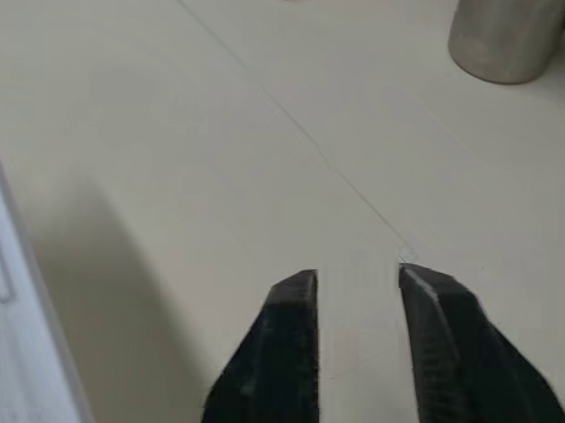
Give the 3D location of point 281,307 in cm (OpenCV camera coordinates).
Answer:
(0.0, 1.5, 7.8)

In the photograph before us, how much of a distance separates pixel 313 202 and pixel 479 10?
173 millimetres

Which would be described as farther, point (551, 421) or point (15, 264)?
point (15, 264)

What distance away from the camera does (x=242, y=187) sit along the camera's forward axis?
27.6 centimetres

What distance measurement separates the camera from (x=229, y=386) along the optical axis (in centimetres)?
6.6

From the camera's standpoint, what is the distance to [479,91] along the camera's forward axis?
1.099ft

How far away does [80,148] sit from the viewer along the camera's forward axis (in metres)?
0.29

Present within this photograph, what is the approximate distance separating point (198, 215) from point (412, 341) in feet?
0.62

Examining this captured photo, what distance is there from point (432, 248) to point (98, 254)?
17.2cm

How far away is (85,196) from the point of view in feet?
0.89

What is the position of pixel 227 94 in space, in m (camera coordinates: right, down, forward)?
(-0.035, -0.076, 0.322)

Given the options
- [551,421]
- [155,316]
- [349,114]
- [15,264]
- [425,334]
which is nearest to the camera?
[551,421]

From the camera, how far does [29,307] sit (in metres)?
0.12

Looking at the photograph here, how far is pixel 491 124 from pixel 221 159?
17.8cm

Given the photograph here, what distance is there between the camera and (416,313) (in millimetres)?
85

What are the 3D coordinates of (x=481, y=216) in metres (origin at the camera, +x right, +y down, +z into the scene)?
(0.113, 0.003, 0.271)

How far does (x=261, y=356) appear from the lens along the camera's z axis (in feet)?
0.23

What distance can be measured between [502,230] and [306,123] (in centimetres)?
13.4

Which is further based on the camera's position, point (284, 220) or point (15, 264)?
point (284, 220)

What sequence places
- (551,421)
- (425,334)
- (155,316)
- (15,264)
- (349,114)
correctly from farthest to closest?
(349,114) → (155,316) → (15,264) → (425,334) → (551,421)

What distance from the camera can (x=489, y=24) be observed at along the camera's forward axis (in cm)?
31.1

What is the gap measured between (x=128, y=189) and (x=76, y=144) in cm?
4.9

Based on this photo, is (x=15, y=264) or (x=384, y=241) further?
(x=384, y=241)
